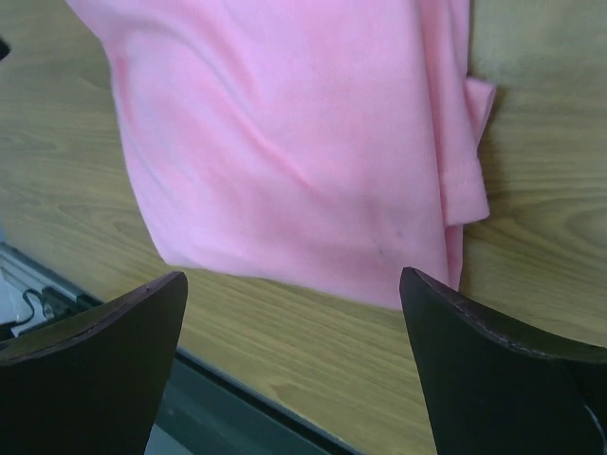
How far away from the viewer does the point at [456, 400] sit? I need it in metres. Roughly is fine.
around 0.10 meters

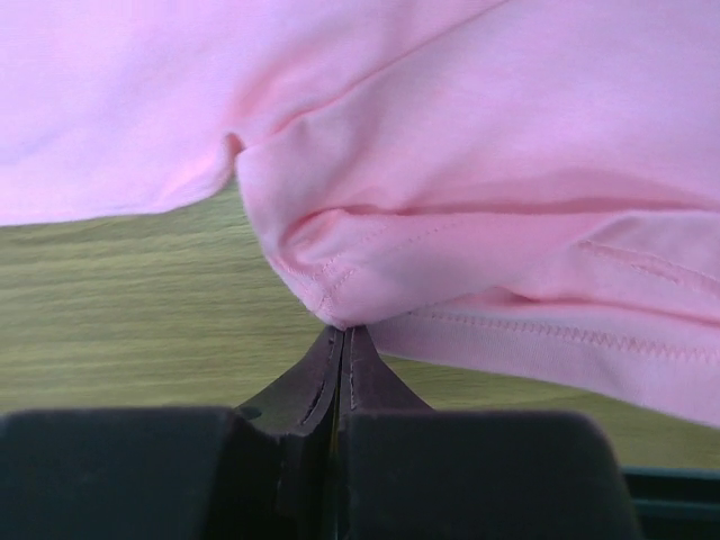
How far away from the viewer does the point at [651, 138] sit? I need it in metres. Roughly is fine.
around 0.10 meters

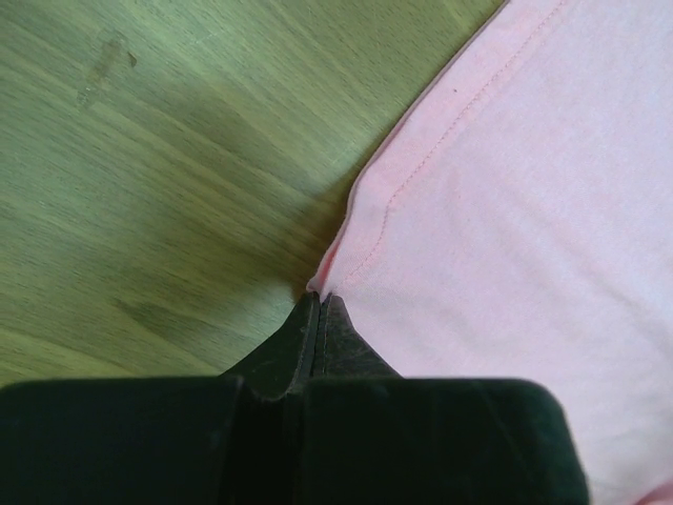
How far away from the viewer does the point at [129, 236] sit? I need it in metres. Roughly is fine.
around 0.14 meters

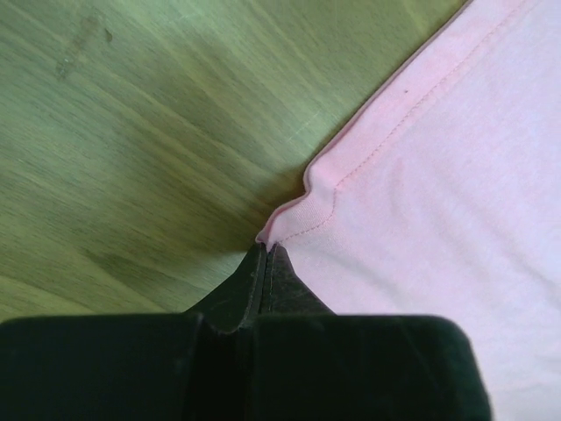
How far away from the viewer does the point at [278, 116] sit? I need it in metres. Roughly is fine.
around 0.13 meters

